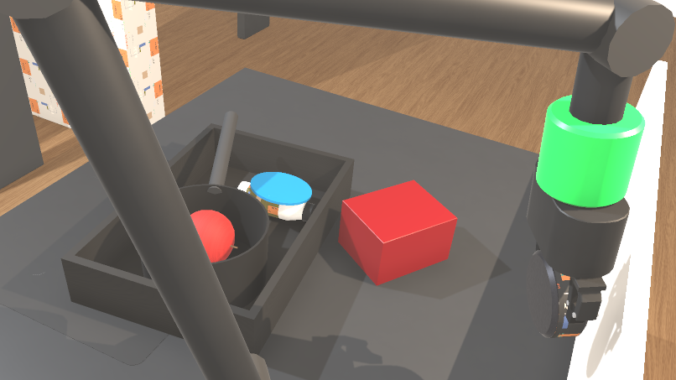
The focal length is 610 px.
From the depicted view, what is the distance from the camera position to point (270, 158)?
1.045m

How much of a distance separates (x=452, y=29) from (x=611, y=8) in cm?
12.5

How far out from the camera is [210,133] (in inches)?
41.15

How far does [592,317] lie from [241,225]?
0.524 m

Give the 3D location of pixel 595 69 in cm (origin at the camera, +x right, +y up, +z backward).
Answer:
(19.0, 8.9, -44.8)

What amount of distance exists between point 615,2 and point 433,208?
0.507 m

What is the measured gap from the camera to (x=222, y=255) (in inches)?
32.92

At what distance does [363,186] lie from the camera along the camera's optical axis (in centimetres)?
107.4

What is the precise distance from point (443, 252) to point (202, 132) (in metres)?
0.445

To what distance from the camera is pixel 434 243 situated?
0.890 meters

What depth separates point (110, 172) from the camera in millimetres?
358

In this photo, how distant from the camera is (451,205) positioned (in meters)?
1.048

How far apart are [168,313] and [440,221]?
39.0 centimetres

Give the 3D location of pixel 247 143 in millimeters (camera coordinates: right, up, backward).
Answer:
(-154, 80, -1044)

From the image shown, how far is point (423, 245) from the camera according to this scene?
0.878m

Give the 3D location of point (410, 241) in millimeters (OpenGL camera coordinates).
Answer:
(102, -72, -857)

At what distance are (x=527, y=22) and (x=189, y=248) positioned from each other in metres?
0.266

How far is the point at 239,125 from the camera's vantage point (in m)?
1.214
